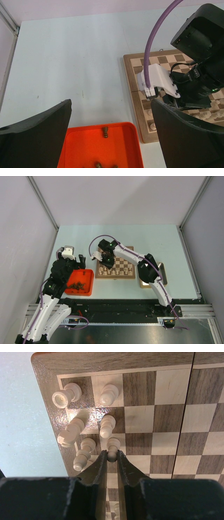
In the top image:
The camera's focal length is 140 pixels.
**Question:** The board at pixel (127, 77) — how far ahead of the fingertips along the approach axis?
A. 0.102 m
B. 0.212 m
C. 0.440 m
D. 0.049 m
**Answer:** B. 0.212 m

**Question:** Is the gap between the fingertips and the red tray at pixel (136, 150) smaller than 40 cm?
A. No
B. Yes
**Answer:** B. Yes

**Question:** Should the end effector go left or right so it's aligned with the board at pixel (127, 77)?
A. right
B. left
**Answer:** A. right

